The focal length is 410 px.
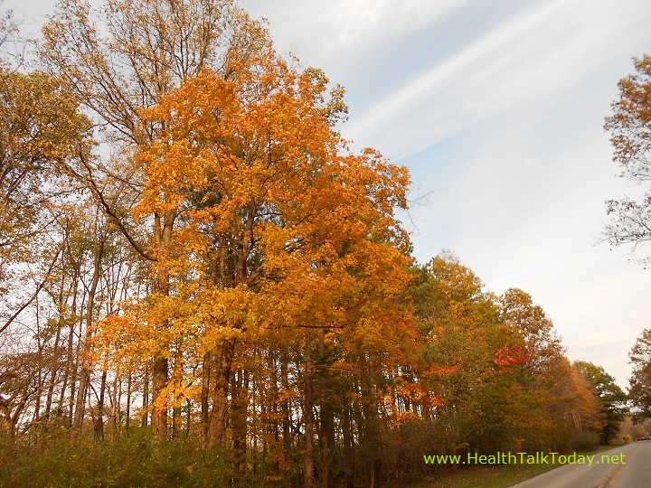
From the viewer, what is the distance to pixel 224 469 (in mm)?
9125

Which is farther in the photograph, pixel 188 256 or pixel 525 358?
pixel 525 358

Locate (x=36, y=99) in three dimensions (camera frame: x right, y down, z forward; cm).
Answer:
(-927, -463, 1323)

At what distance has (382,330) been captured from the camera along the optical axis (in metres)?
13.2

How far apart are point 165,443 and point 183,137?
24.5ft

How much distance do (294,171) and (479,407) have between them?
1915 cm

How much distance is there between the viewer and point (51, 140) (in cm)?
1184

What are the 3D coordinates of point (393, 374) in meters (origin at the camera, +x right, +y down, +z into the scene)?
(3.65, 6.98, 22.03)

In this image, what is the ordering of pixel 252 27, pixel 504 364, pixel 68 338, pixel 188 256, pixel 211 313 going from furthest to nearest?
pixel 504 364 > pixel 68 338 > pixel 252 27 > pixel 188 256 > pixel 211 313

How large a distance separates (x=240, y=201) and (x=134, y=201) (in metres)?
10.3

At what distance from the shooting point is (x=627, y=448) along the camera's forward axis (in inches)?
1955

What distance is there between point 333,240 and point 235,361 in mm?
6148

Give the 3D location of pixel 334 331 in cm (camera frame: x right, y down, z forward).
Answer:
(29, 270, 1274)

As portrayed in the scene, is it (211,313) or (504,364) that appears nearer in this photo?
(211,313)

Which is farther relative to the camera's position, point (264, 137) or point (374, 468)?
point (374, 468)

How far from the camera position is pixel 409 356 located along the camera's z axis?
61.6 feet

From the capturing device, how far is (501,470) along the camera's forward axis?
2447cm

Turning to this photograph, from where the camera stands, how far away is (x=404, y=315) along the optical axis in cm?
1723

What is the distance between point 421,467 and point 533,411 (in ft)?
38.8

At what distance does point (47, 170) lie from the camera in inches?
612

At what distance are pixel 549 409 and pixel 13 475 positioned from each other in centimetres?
4314

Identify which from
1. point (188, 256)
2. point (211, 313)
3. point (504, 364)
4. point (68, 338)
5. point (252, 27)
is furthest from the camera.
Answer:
point (504, 364)

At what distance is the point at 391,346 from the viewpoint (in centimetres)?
1361
